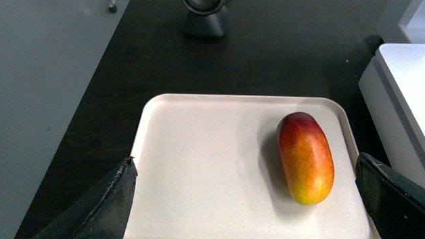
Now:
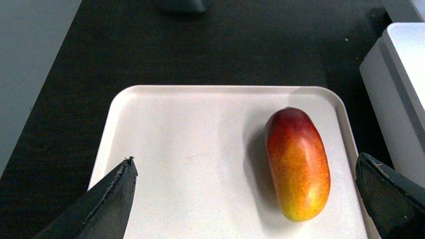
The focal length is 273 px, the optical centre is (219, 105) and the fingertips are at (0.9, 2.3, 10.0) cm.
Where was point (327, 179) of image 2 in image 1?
[331, 168]
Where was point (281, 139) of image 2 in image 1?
[291, 135]
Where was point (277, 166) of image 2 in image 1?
[288, 158]
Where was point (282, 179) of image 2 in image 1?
[292, 168]
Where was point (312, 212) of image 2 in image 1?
[319, 195]
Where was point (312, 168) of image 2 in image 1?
[318, 158]
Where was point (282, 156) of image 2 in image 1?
[292, 149]
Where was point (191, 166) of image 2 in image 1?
[213, 161]
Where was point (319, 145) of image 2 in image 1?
[324, 141]
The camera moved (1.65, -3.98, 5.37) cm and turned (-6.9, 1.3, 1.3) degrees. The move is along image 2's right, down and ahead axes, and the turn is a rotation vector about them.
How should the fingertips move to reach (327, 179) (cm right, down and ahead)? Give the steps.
Match in image 1: (331, 168)
Lens distortion: small
Without the rotation = (331, 168) rotated by (6.9, -1.3, -1.3) degrees = (323, 131)
Shift in y = 131 - 179 = -48 px
Pixels from centre = 131 - 105 = 26 px
Depth = (focal length * move down - pixels from centre * move ahead) / shift = (273 * (-3.98) - 26 * 5.37) / (-48) = (-1086.54 - 139.62) / (-48) = -1226.16 / (-48) = 25.5 cm
Right of the camera = (x - centre x) * depth / focal length = (327 - 219) * 25.5 / 273 = 10.1 cm
Down from the camera = (y - centre y) * depth / focal length = (179 - 105) * 25.5 / 273 = 6.9 cm
Offset = (right, down, depth) - fingertips = (10.1, 6.9, 25.5) - (0.9, 2.3, 10.0) = (9.2, 4.6, 15.5) cm
Between the fingers? no
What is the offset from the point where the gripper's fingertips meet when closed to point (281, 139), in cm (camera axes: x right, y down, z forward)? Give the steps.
Match in image 1: (291, 135)
Lens distortion: small
Without the rotation = (291, 135) rotated by (6.9, -1.3, -1.3) degrees = (284, 100)
Shift in y = 100 - 139 = -39 px
Pixels from centre = 100 - 105 = -5 px
Depth = (focal length * move down - pixels from centre * move ahead) / shift = (273 * (-3.98) - (-5) * 5.37) / (-39) = (-1086.54 - (-26.85)) / (-39) = -1059.69 / (-39) = 27.2 cm
Right of the camera = (x - centre x) * depth / focal length = (281 - 219) * 27.2 / 273 = 6.2 cm
Down from the camera = (y - centre y) * depth / focal length = (139 - 105) * 27.2 / 273 = 3.4 cm
Offset = (right, down, depth) - fingertips = (6.2, 3.4, 27.2) - (0.9, 2.3, 10.0) = (5.3, 1.1, 17.2) cm
Between the fingers? no
